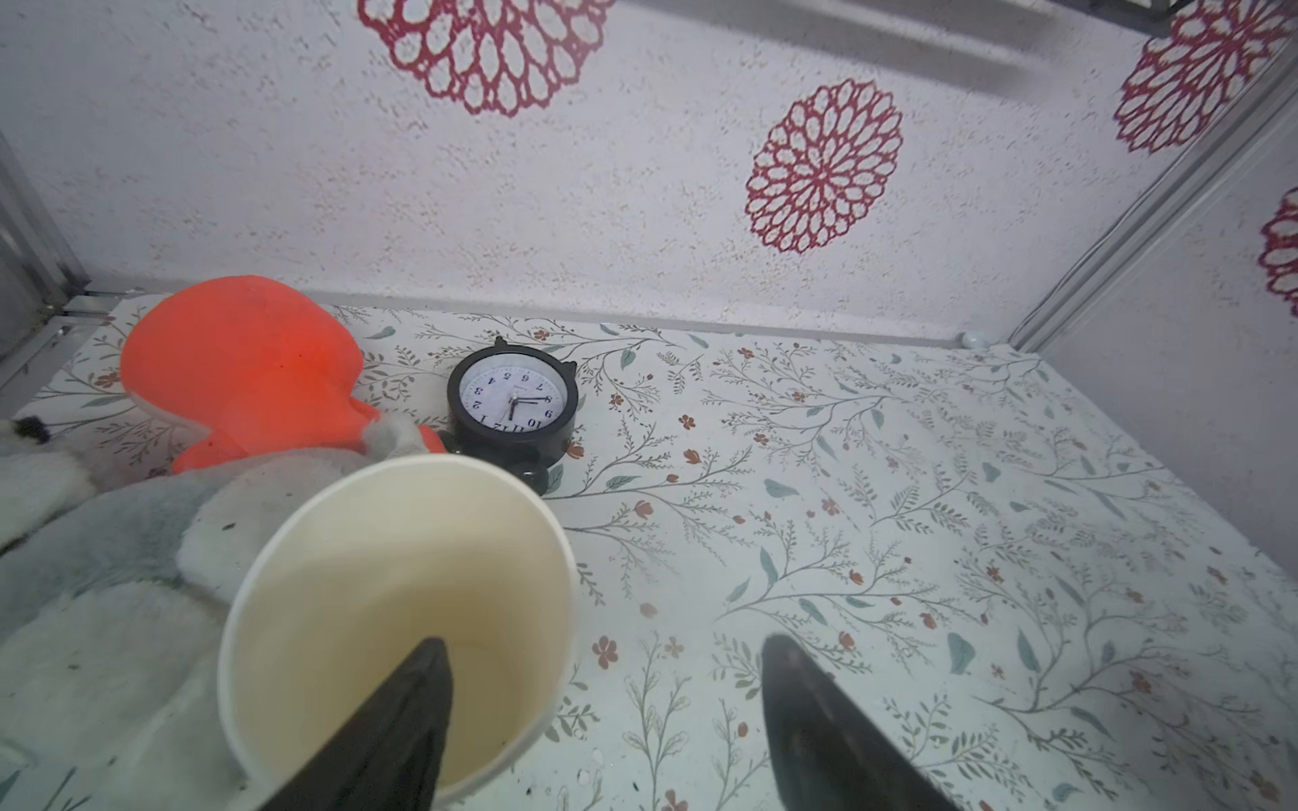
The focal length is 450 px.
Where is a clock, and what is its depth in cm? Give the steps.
Pixel: (511, 390)
Edges: (447, 389), (571, 432)
Size in the image = sqrt((571 - 447)^2 + (432 - 389)^2) = 131 px
True size: about 9.7 cm
Distance = focal length * true size / size in the image = 450 * 9.7 / 131 = 33.3 cm
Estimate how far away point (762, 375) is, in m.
0.489
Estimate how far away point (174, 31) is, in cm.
32.8
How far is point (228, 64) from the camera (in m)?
0.345
